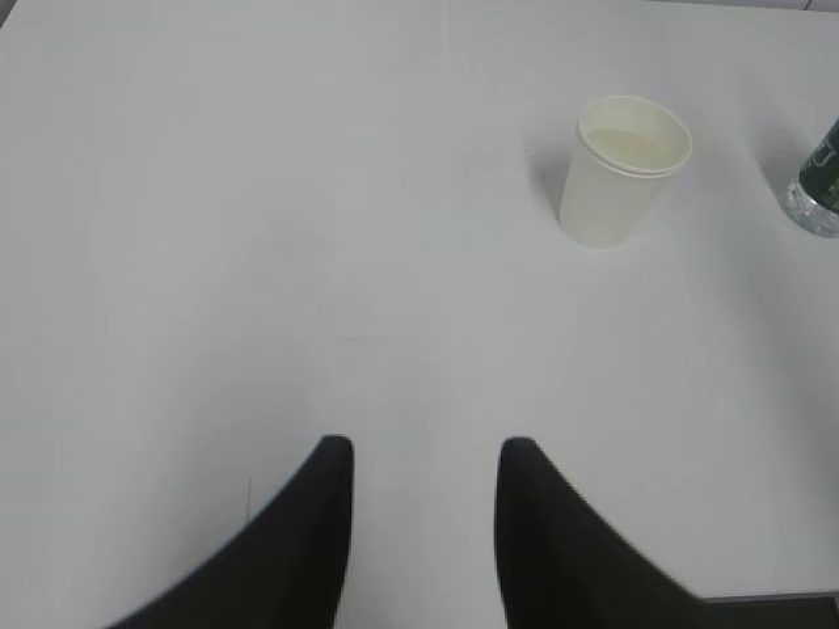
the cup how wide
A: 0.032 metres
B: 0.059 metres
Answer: B
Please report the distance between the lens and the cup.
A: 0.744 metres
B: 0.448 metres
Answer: B
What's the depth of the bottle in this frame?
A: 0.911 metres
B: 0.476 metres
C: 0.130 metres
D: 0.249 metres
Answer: B
